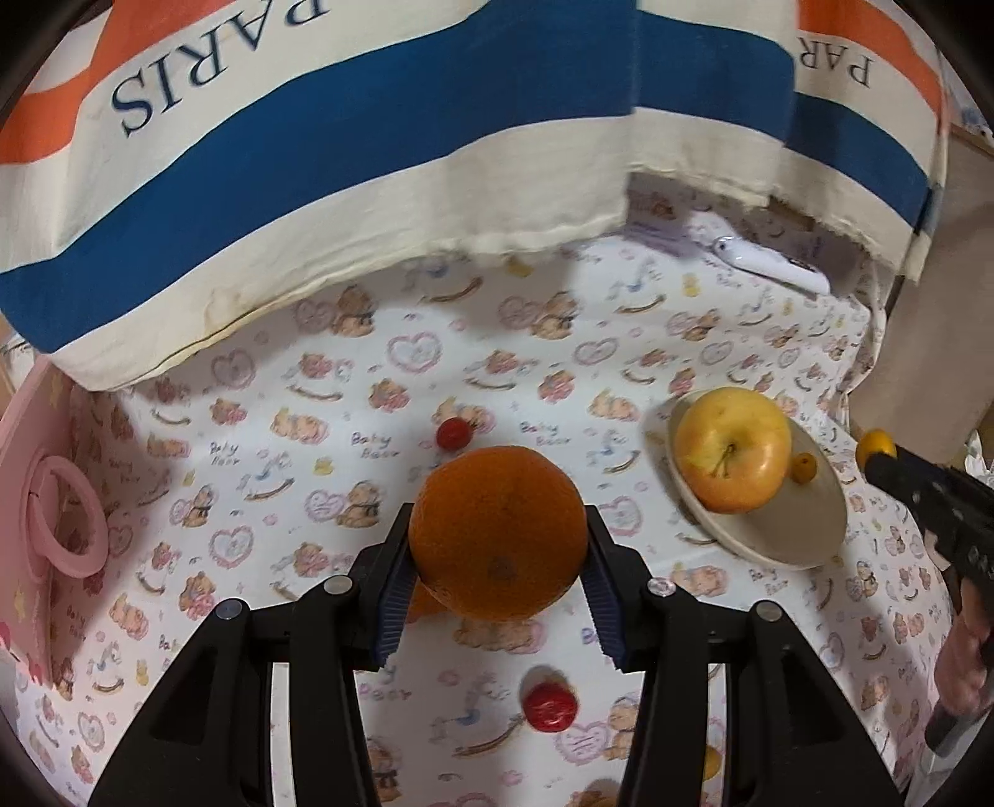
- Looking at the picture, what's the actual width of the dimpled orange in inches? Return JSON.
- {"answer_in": 1.9}
